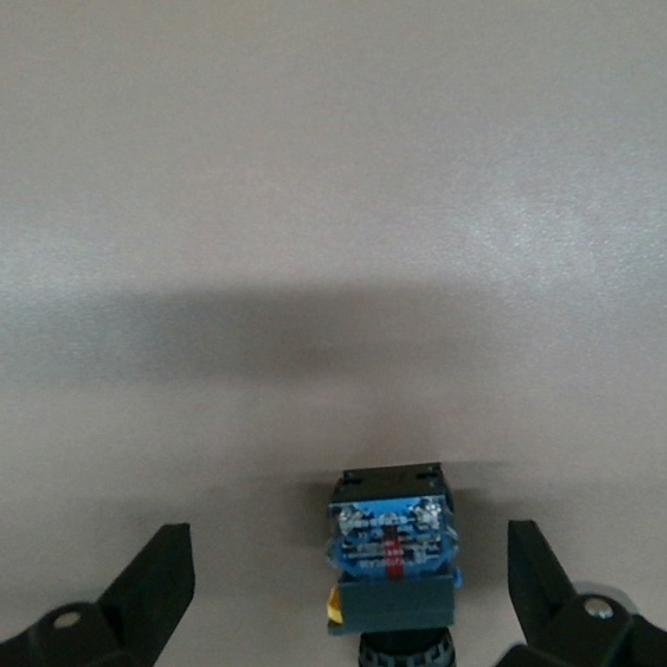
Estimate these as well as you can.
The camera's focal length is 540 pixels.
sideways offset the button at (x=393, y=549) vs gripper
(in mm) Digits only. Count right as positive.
13

